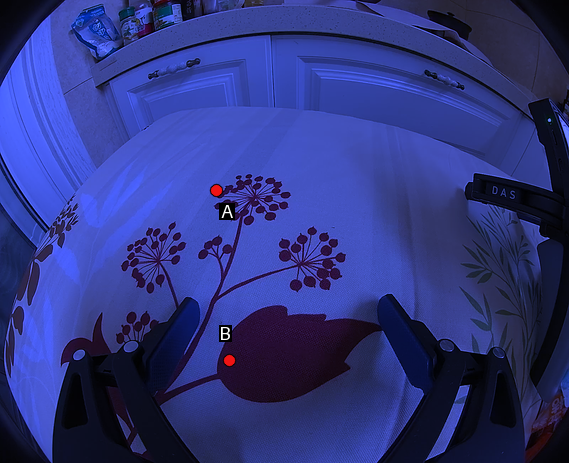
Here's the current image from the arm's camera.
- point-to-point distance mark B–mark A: 12.6 cm.
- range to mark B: 9.3 cm.
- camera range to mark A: 16.6 cm.
